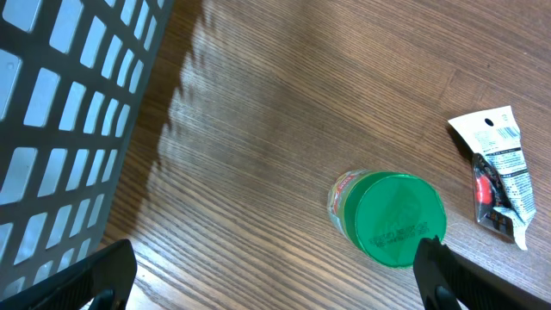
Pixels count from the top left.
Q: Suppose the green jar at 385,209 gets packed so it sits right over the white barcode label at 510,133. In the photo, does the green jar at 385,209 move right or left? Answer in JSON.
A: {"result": "right"}
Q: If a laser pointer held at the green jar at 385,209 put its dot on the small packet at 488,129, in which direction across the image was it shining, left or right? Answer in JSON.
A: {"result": "right"}
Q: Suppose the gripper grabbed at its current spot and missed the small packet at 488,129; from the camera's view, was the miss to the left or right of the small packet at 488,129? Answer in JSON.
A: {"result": "left"}
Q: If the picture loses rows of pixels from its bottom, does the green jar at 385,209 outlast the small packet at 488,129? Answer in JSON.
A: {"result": "no"}
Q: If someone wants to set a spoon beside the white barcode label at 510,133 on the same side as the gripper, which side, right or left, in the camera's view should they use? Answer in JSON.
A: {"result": "left"}
